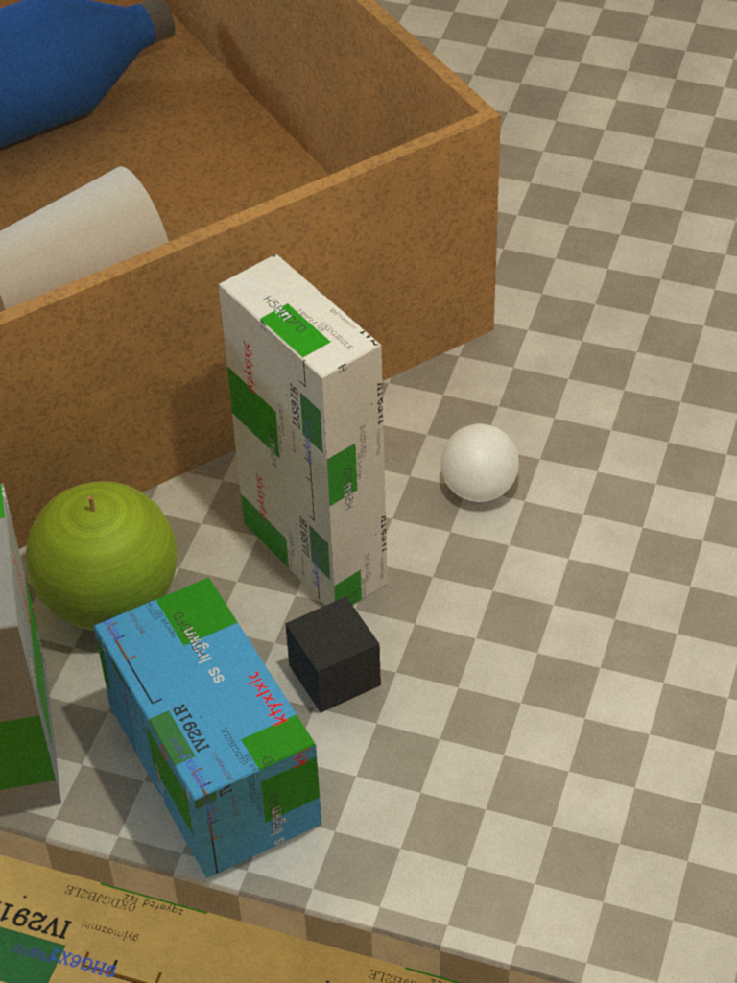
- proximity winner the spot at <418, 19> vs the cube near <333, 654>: the cube near <333, 654>
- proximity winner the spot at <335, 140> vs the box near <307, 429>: the box near <307, 429>
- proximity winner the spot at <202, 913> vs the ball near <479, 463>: the ball near <479, 463>
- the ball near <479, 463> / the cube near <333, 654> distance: 15.7 cm
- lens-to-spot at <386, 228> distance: 117.0 cm
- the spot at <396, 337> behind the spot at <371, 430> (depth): 19.0 cm
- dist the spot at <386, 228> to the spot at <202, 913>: 109.7 cm
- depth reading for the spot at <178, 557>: 116.8 cm
